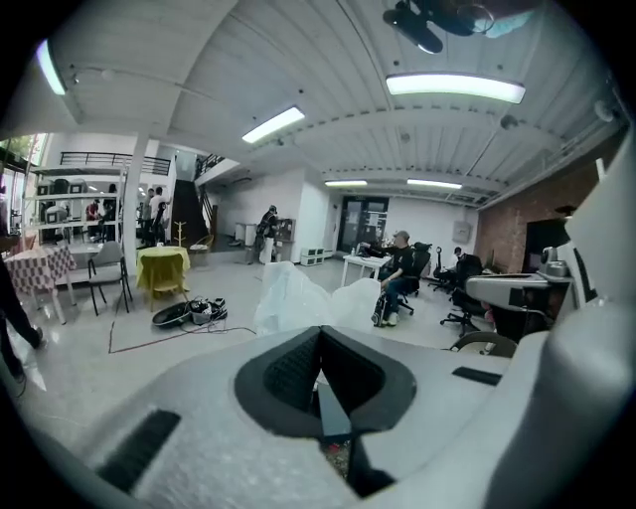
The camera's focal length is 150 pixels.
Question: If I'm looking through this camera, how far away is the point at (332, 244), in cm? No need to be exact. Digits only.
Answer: 588

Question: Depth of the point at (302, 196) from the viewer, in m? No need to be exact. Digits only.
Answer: 4.02

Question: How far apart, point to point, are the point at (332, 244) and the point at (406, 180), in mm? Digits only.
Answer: 3479

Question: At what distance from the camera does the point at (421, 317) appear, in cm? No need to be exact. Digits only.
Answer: 208

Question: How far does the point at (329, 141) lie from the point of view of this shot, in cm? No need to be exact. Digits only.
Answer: 255

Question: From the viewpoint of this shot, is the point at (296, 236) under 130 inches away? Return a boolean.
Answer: False

